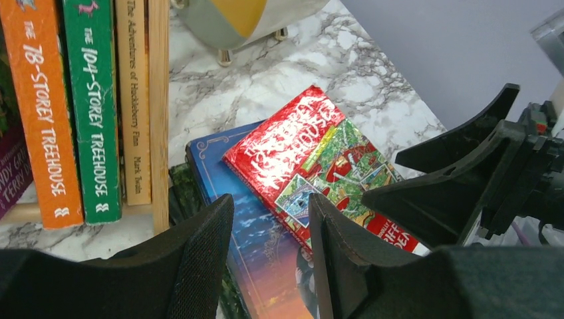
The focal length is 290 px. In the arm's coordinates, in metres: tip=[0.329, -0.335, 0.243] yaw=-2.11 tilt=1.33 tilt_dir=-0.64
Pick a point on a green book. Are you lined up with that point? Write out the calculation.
Green book: pixel (92, 149)
Spot straight below the gripper: (204, 253)
Offset right in the image ≈ -0.100 m
Offset up in the image ≈ 0.043 m
Image right, in the arm's axes = (cos(yaw), sin(yaw)) = (cos(-2.11), sin(-2.11)) = (-0.513, -0.858)
Image up, in the arm's axes = (-sin(yaw), cos(yaw)) = (0.858, -0.513)
Move = offset right × image right + offset up × image up = -0.100 × (-0.513, -0.858) + 0.043 × (0.858, -0.513) = (0.088, 0.064) m
Goal = tip + move = (0.329, -0.335) + (0.088, 0.064) = (0.417, -0.271) m
Distance to move = √(0.088² + 0.064²) = 0.109 m
Lined up (within 0.02 m)? 0.109 ≥ 0.02, so no
